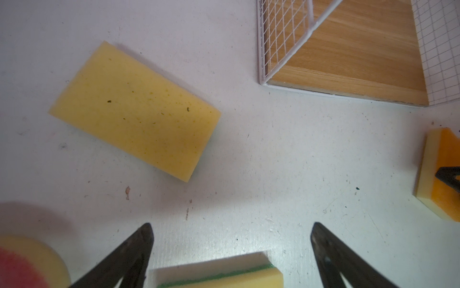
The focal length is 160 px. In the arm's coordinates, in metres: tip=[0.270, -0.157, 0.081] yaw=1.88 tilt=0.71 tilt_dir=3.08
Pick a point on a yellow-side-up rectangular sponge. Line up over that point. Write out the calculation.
Yellow-side-up rectangular sponge: at (118, 101)
Going straight down, the gripper lands at: (210, 208)
Gap right in the picture ≈ -0.081 m
Gap up in the picture ≈ 0.087 m
Picture right, in the arm's axes = (cos(yaw), sin(yaw)) = (cos(1.88), sin(1.88)) = (-0.304, 0.953)
Picture up, in the arm's axes = (-sin(yaw), cos(yaw)) = (-0.953, -0.304)
Move = gap right · picture right + gap up · picture up = -0.081 · (-0.304, 0.953) + 0.087 · (-0.953, -0.304) = (-0.058, -0.104) m
New position = tip + move = (0.270, -0.157) + (-0.058, -0.104) = (0.212, -0.261) m
Distance to move = √((-0.058)² + (-0.104)²) = 0.119 m
Lined up already (within 0.02 m)? 0.119 ≥ 0.02, so no
